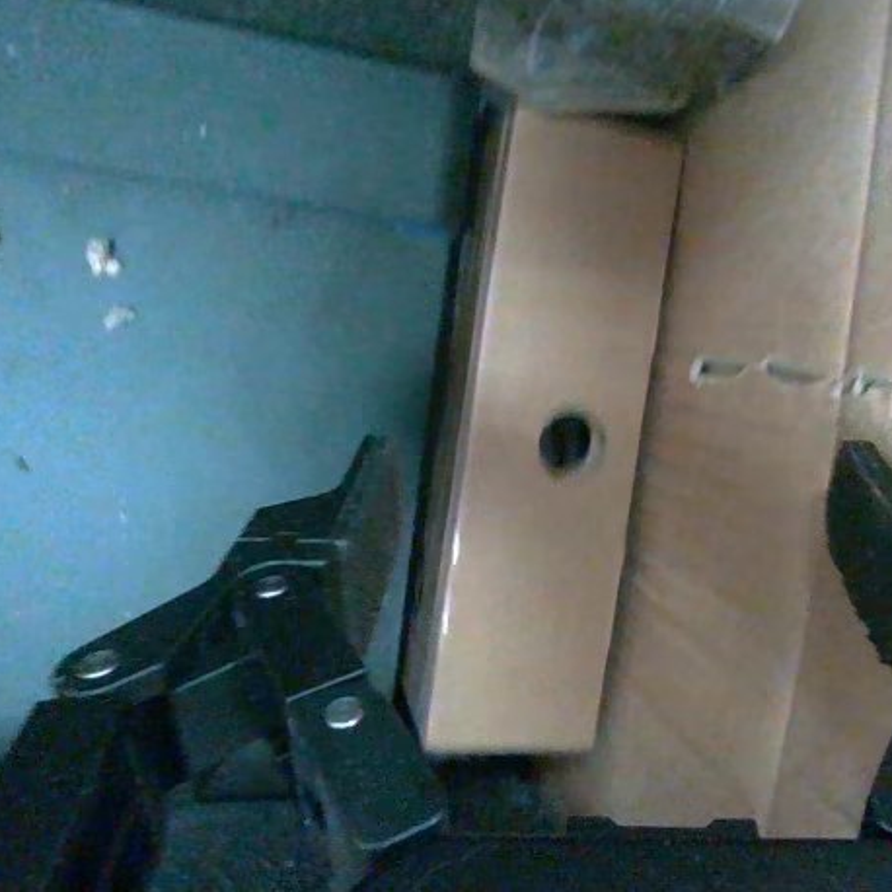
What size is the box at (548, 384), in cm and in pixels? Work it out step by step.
Actual size ≈ 16.5 cm
Edges: (493, 753), (588, 119)
Size in the image = √((588 - 493)² + (753 - 119)²) = 641 px
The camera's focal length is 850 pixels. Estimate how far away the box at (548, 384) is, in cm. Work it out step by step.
Distance from the camera = focal length × actual size / size in the image = 850 × 16.5 / 641 = 21.9 cm
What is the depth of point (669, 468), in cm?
21.8
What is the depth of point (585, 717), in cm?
23.1
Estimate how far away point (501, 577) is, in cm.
22.1
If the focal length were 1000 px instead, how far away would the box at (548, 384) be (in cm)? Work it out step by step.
Distance from the camera = focal length × actual size / size in the image = 1000 × 16.5 / 641 = 25.7 cm
